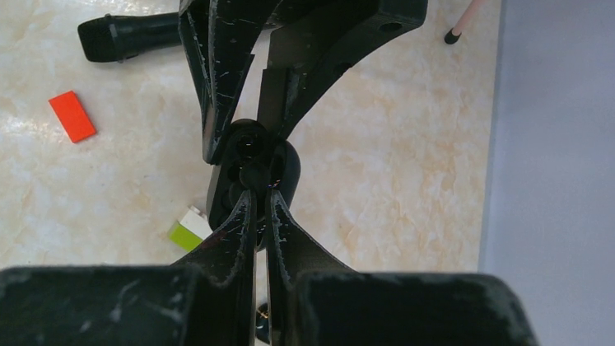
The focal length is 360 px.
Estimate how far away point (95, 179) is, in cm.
38.8
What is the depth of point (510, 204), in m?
0.577
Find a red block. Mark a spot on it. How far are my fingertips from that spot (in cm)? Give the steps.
Where the fingertips would meet: at (263, 200), depth ≈ 14.9 cm
Red block: at (70, 111), depth ≈ 37.1 cm
Ahead = object depth - fingertip depth = 37.1 - 14.9 = 22.2 cm
Right of the fingertips ≈ -20.8 cm
Down from the fingertips ≈ -6.1 cm
Distance = √(ahead² + right² + down²) = √(22.2² + (-20.8)² + (-6.1)²) = 31.0 cm
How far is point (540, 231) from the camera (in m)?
0.528
